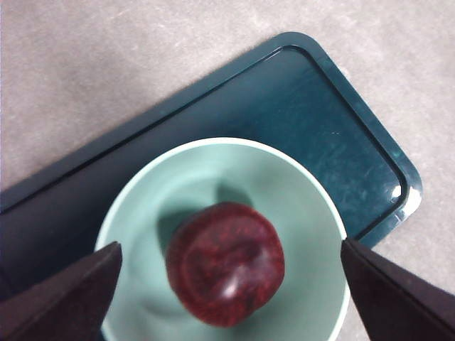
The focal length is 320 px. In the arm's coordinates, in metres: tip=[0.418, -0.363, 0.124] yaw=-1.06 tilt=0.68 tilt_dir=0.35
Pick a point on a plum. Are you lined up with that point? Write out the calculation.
Plum: at (225, 265)
Going straight down, the gripper lands at: (226, 254)
Error right in the image ≈ -0.001 m
Error up in the image ≈ -0.005 m
Image right, in the arm's axes = (cos(yaw), sin(yaw)) = (cos(-1.06), sin(-1.06)) = (0.489, -0.872)
Image up, in the arm's axes = (-sin(yaw), cos(yaw)) = (0.872, 0.489)
Move = error right · image right + error up · image up = -0.001 · (0.489, -0.872) + (-0.005) · (0.872, 0.489) = (-0.005, -0.002) m
Target = tip + move = (0.418, -0.363) + (-0.005, -0.002) = (0.413, -0.365) m
Distance to move = √((-0.005)² + (-0.002)²) = 0.005 m
Lined up (within 0.02 m)? 0.005 < 0.02, so yes
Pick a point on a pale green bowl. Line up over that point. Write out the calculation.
Pale green bowl: at (298, 206)
Going straight down, the gripper lands at: (226, 254)
Error right in the image ≈ 0.042 m
Error up in the image ≈ 0.027 m
Image right, in the arm's axes = (cos(yaw), sin(yaw)) = (cos(-1.06), sin(-1.06)) = (0.489, -0.872)
Image up, in the arm's axes = (-sin(yaw), cos(yaw)) = (0.872, 0.489)
Move = error right · image right + error up · image up = 0.042 · (0.489, -0.872) + 0.027 · (0.872, 0.489) = (0.044, -0.023) m
Target = tip + move = (0.418, -0.363) + (0.044, -0.023) = (0.462, -0.386) m
Distance to move = √(0.044² + (-0.023)²) = 0.050 m
Lined up to begin with (within 0.02 m)? 0.050 ≥ 0.02, so no
